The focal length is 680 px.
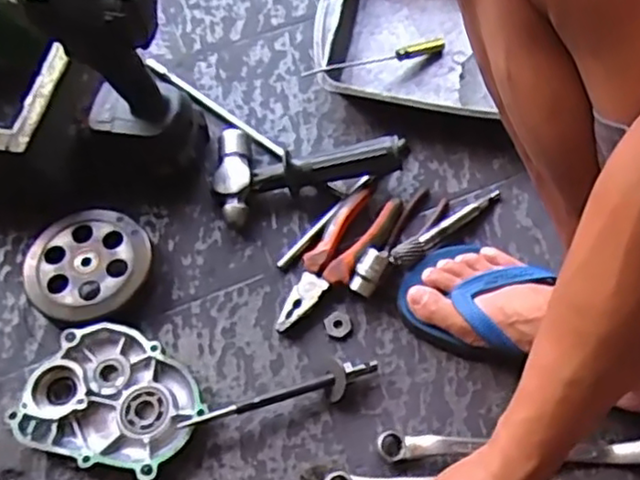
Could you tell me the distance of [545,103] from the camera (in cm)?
41.6

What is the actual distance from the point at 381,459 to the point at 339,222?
228 millimetres

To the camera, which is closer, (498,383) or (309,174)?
(498,383)

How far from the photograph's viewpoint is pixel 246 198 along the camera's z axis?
69.5 cm

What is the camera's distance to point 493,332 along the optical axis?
58.8 centimetres

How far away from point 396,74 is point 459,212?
198 millimetres

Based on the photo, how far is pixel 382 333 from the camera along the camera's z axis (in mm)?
643

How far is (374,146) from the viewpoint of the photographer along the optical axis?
675 millimetres

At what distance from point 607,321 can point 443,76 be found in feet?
1.51

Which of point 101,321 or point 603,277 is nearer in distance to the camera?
point 603,277

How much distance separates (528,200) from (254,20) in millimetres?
394

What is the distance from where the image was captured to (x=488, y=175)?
0.71 meters

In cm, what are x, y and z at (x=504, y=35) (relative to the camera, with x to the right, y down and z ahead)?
(11.3, -12.6, 40.6)

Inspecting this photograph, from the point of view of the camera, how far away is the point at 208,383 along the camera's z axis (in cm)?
63.3

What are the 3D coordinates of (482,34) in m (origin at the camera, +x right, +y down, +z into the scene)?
(0.104, -0.131, 0.424)

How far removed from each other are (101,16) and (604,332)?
0.43m

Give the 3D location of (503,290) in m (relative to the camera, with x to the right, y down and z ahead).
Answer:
(0.165, 0.046, 0.599)

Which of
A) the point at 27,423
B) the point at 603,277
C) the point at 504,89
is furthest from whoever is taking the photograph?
the point at 27,423

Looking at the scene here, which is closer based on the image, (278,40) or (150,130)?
(150,130)

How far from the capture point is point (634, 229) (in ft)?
1.16

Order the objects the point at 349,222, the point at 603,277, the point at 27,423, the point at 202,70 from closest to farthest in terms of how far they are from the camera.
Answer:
the point at 603,277 → the point at 27,423 → the point at 349,222 → the point at 202,70

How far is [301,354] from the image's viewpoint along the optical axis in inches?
25.17

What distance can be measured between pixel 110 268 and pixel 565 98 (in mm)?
441
